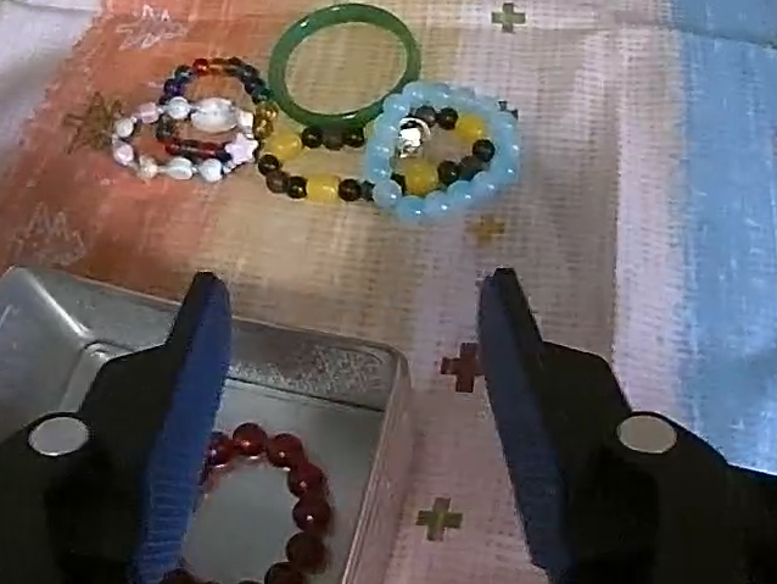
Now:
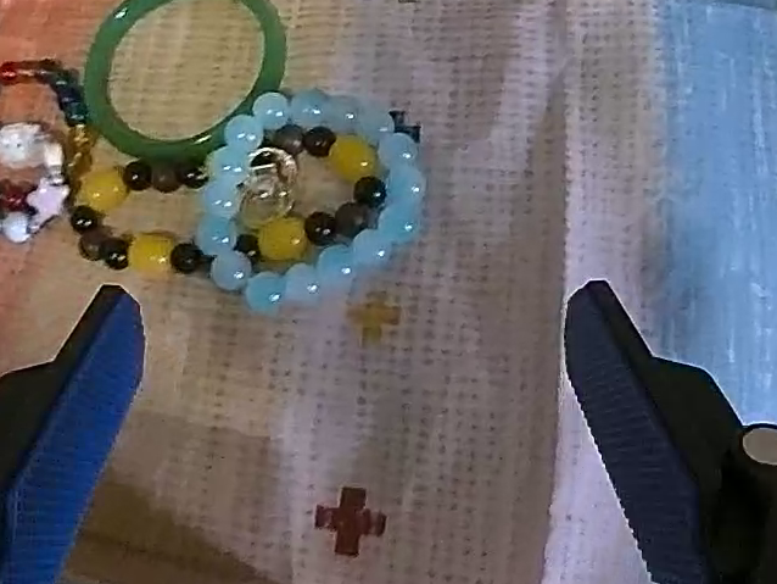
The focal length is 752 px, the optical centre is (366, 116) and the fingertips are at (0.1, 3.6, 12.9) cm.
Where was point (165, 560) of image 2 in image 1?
[322, 397]
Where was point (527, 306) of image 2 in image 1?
[593, 223]
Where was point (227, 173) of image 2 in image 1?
[379, 136]
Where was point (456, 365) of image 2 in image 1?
[544, 257]
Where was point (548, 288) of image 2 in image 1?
[607, 212]
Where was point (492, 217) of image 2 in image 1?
[567, 168]
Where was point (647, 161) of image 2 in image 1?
[672, 136]
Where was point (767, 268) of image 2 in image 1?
[759, 211]
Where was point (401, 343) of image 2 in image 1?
[505, 244]
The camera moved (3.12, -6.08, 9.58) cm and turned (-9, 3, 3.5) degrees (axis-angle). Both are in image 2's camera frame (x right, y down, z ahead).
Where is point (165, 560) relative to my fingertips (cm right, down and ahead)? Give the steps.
Same point in image 1: (322, 397)
Lens distortion: too large to triangulate
Estimated depth: about 17.1 cm
Right of the camera: about -5.4 cm
Down from the camera: about 11.9 cm
From the fingertips = (right, down, depth) - fingertips = (-5.4, 11.9, 17.1) - (0.1, 3.6, 12.9) = (-5.5, 8.3, 4.2) cm
Would the fingertips close on that exact spot? no
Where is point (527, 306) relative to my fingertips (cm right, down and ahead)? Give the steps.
Same point in image 1: (593, 223)
Lens distortion: small
Without the rotation = (593, 223) rotated by (9, -3, -3.5) degrees = (551, 91)
Parallax in y = 91 - 306 = -215 px
Pixels from centre = 91 - 116 = -25 px
Depth = (focal length * move down - pixels from centre * move ahead) / parallax = (752 * (-6.08) - (-25) * 9.58) / (-215) = (-4572.16 - (-239.5)) / (-215) = -4332.66 / (-215) = 20.2 cm
Right of the camera: about 4.5 cm
Down from the camera: about 5.3 cm
From the fingertips = (right, down, depth) - fingertips = (4.5, 5.3, 20.2) - (0.1, 3.6, 12.9) = (4.4, 1.7, 7.3) cm
Would the fingertips close on that exact spot? no
